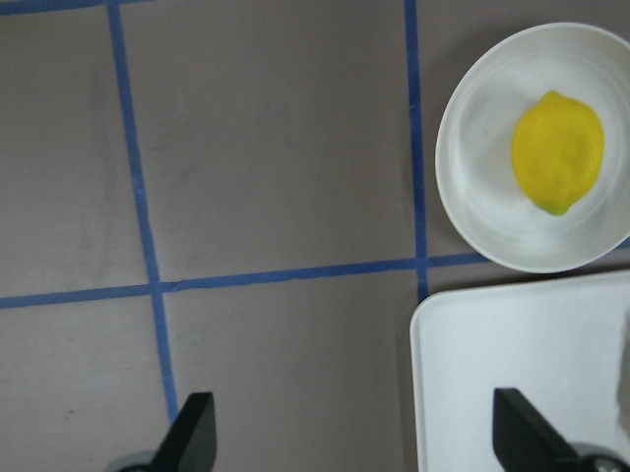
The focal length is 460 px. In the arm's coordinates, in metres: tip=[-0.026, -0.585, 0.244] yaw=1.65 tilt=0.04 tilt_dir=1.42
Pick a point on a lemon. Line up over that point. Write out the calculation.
Lemon: at (558, 133)
Going straight down, the gripper lands at: (319, 267)
Error right in the picture ≈ 0.175 m
Error up in the picture ≈ 0.107 m
Picture right, in the arm's axes = (cos(yaw), sin(yaw)) = (cos(1.65), sin(1.65)) = (-0.079, 0.997)
Picture up, in the arm's axes = (-sin(yaw), cos(yaw)) = (-0.997, -0.079)
Move = error right × picture right + error up × picture up = 0.175 × (-0.079, 0.997) + 0.107 × (-0.997, -0.079) = (-0.121, 0.166) m
New position = tip + move = (-0.026, -0.585) + (-0.121, 0.166) = (-0.147, -0.419) m
Distance to move = √((-0.121)² + 0.166²) = 0.205 m
Lined up to begin with (within 0.02 m)? 0.205 ≥ 0.02, so no
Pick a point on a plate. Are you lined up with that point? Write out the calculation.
Plate: at (581, 61)
Going straight down, the gripper lands at: (319, 267)
Error right in the picture ≈ 0.219 m
Error up in the picture ≈ 0.169 m
Picture right, in the arm's axes = (cos(yaw), sin(yaw)) = (cos(1.65), sin(1.65)) = (-0.079, 0.997)
Picture up, in the arm's axes = (-sin(yaw), cos(yaw)) = (-0.997, -0.079)
Move = error right × picture right + error up × picture up = 0.219 × (-0.079, 0.997) + 0.169 × (-0.997, -0.079) = (-0.186, 0.205) m
New position = tip + move = (-0.026, -0.585) + (-0.186, 0.205) = (-0.212, -0.380) m
Distance to move = √((-0.186)² + 0.205²) = 0.277 m
Lined up (within 0.02 m)? 0.277 ≥ 0.02, so no
